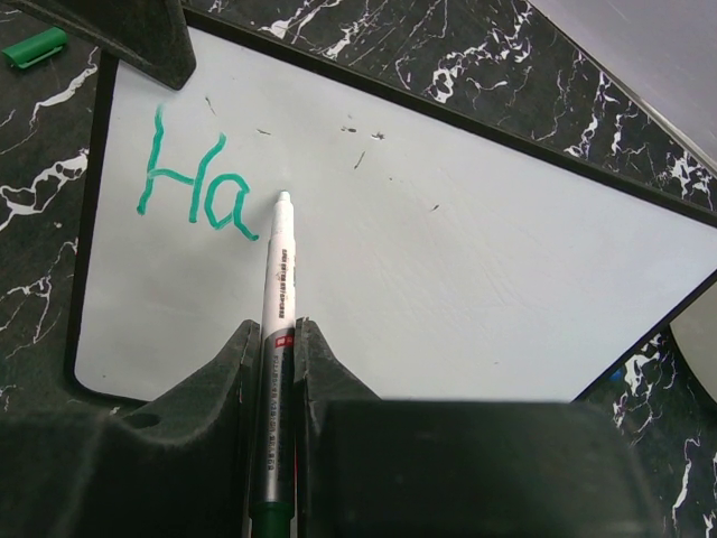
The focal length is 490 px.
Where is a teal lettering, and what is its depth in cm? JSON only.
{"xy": [155, 173], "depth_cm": 19.3}
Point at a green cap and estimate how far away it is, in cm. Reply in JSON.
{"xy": [30, 50], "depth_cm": 31.8}
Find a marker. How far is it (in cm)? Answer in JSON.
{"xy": [273, 447], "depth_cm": 11.1}
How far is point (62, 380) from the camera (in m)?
0.289
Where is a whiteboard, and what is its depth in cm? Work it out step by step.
Position in the image: (492, 271)
Opposite edges: (89, 204), (709, 280)
Size in the image = sqrt((709 - 89)**2 + (280 - 204)**2) = 625 px
Real size ~ 29.5 cm
Depth = focal length * real size / size in the image = 490 * 29.5 / 625 = 23.1 cm
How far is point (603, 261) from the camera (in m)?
0.228
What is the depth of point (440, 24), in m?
0.469
